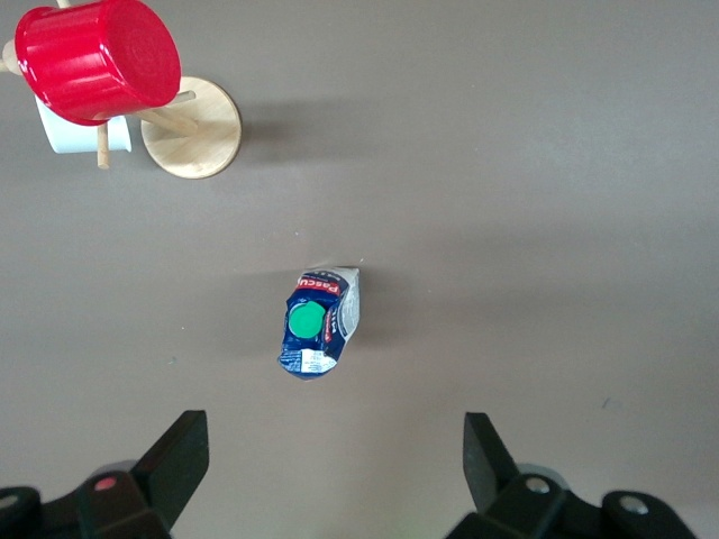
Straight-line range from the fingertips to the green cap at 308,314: 25.1 centimeters.
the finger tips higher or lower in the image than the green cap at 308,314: Lower.
